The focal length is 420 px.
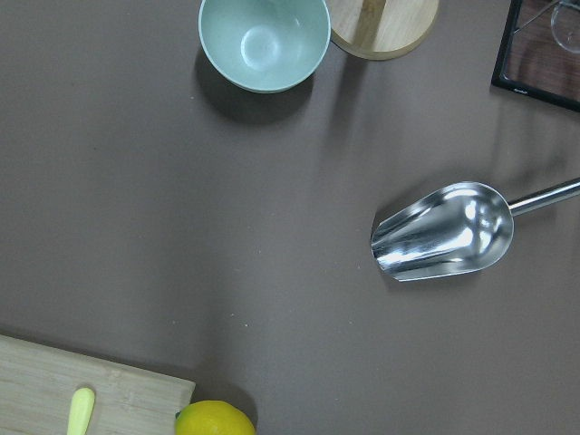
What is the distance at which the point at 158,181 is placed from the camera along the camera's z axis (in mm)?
467

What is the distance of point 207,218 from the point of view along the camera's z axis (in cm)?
47.0

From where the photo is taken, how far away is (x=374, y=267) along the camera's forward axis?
19.02 inches

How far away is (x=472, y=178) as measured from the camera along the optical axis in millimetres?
495

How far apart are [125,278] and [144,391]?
0.396 feet

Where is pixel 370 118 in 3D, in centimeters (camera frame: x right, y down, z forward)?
(9.2, -11.4, 48.8)

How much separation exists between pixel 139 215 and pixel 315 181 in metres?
0.201

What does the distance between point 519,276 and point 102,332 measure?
0.481 meters

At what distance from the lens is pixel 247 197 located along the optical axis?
1.557 feet

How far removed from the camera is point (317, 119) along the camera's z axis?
1.585 feet

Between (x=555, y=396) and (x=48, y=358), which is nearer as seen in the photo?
(x=48, y=358)

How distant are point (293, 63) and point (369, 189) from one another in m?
0.166

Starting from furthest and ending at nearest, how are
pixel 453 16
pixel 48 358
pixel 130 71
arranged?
pixel 453 16, pixel 130 71, pixel 48 358

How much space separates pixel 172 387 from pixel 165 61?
0.358 metres

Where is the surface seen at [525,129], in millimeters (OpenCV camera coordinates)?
(281, -104, 502)

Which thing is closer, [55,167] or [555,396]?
[55,167]

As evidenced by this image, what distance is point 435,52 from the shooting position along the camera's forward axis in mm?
497

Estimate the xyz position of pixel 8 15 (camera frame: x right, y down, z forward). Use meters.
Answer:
(-0.312, -0.221, 0.460)

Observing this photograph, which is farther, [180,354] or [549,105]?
[549,105]

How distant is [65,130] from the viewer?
1.512 feet

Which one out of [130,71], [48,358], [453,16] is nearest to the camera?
[48,358]

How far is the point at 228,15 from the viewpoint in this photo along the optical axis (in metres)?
0.453

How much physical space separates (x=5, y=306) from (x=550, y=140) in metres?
0.651
